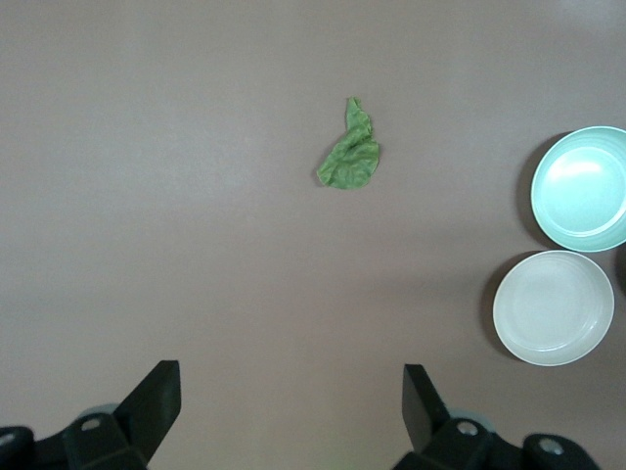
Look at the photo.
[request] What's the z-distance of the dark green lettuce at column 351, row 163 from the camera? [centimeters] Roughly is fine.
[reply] Somewhere near 61 centimeters.
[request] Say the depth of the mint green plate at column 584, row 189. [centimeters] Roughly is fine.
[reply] About 61 centimeters from the camera.
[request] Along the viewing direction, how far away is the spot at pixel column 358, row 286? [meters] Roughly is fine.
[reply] Maybe 0.65 meters.
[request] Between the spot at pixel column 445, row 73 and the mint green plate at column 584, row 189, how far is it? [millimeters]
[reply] About 295 millimeters apart.
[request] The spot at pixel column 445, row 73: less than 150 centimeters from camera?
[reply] yes
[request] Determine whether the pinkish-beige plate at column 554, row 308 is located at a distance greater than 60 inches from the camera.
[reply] no
